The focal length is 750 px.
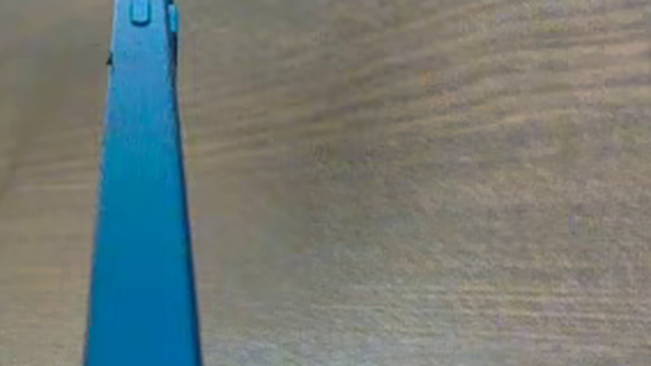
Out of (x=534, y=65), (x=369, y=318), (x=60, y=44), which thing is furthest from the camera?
(x=60, y=44)

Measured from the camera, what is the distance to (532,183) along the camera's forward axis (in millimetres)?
262

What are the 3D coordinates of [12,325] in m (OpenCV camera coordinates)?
(-0.188, 0.088, 0.428)

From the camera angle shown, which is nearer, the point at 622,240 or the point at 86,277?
the point at 622,240

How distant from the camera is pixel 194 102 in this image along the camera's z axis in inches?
14.01

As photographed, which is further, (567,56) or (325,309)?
(325,309)

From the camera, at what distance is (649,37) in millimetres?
246

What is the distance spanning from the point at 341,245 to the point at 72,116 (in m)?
0.20

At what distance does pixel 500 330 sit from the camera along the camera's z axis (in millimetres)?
263

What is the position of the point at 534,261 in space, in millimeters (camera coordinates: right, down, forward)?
(64, 24, 259)

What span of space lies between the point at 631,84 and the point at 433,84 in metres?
0.06

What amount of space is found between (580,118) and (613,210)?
0.03m

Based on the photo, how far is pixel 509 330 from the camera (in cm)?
26.2

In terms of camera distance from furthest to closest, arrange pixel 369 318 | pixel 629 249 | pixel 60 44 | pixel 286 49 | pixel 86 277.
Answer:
pixel 60 44, pixel 86 277, pixel 286 49, pixel 369 318, pixel 629 249

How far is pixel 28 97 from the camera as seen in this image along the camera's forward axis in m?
0.44

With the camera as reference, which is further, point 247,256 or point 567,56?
point 247,256

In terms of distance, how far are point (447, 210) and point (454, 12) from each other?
7.1 cm

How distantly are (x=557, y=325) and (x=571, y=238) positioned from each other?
27 millimetres

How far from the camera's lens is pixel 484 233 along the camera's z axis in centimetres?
27.0

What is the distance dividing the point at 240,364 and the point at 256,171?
0.08 meters

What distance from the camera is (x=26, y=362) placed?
1.366 feet

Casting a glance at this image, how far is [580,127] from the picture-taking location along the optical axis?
25.5 cm

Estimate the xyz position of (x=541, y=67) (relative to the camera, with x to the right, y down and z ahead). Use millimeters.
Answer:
(68, -38, 264)
